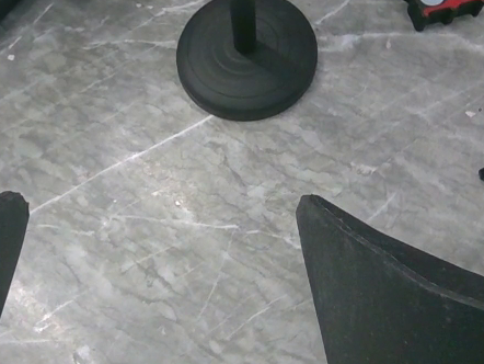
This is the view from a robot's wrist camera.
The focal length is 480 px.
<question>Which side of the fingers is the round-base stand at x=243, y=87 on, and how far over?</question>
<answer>right 5.6 cm</answer>
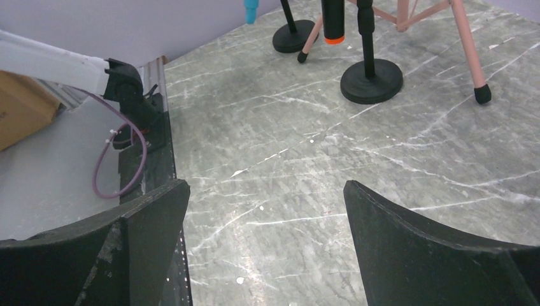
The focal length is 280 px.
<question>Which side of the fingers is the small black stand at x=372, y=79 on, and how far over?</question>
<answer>right 17.9 cm</answer>
